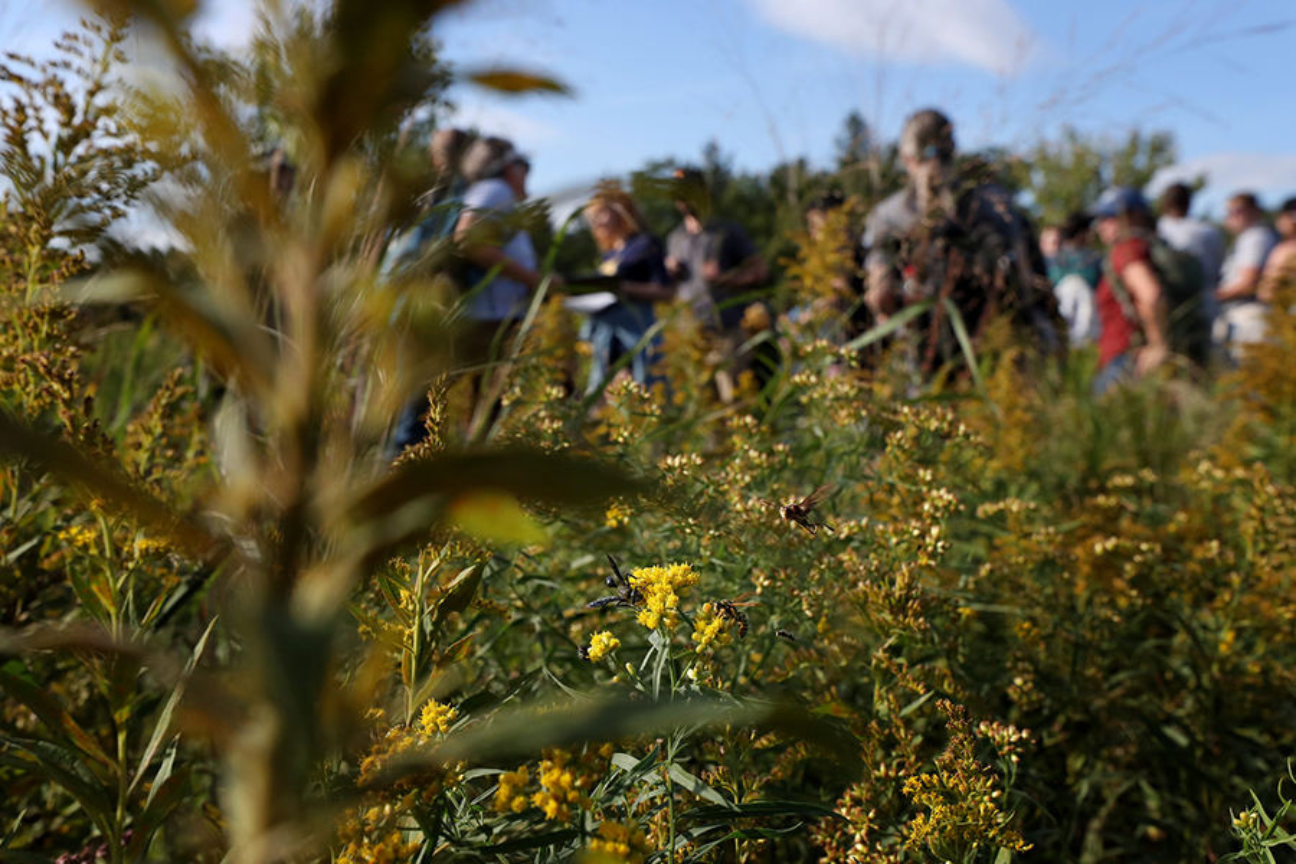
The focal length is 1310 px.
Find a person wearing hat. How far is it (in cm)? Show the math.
Location: (952, 249)
Edges: (906, 123), (1044, 350)
Size in the image = sqrt((1044 - 906)^2 + (350 - 123)^2) = 266 px
Real size: about 97.9 cm
Distance = focal length * real size / size in the image = 1310 * 97.9 / 266 = 482.1 cm
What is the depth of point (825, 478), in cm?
313.3
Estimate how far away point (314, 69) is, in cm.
192.6
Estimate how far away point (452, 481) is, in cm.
189.5
